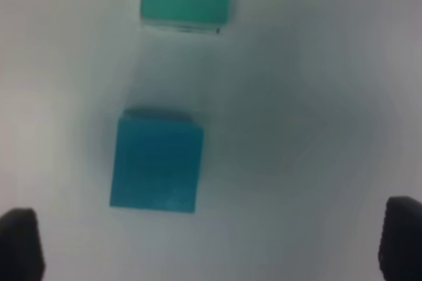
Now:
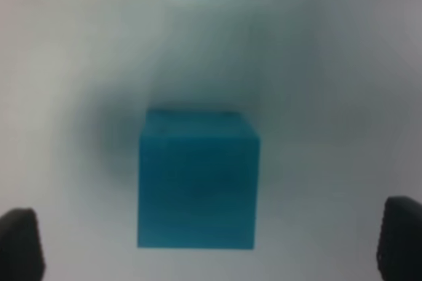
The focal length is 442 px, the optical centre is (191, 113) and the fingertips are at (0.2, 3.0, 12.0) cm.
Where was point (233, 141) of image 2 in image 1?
[185, 129]
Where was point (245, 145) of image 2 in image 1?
[192, 134]
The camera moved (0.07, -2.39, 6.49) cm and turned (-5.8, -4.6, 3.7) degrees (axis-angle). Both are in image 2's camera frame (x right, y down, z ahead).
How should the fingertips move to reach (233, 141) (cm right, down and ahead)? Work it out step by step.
Same point in image 1: (185, 129)
Lens distortion: small
Without the rotation = (185, 129) rotated by (5.8, 4.6, -3.7) degrees = (220, 83)
Shift in y = 83 − 141 = -58 px
Pixels from centre = 83 − 113 = -30 px
Depth = (focal length × move down − pixels from centre × move ahead) ÷ shift = (442 × (-2.39) − (-30) × 6.49) ÷ (-58) = (-1056.38 − (-194.7)) ÷ (-58) = -861.68 ÷ (-58) = 14.9 cm
Right of the camera = (x − centre x) × depth ÷ focal length = (233 − 191) × 14.9 ÷ 442 = 1.4 cm
Down from the camera = (y − centre y) × depth ÷ focal length = (141 − 113) × 14.9 ÷ 442 = 0.9 cm
From the fingertips = (right, down, depth) − fingertips = (1.4, 0.9, 14.9) − (0.2, 3.0, 12.0) = (1.2, -2.1, 2.9) cm
If I closed now, would that point be between the fingertips? no
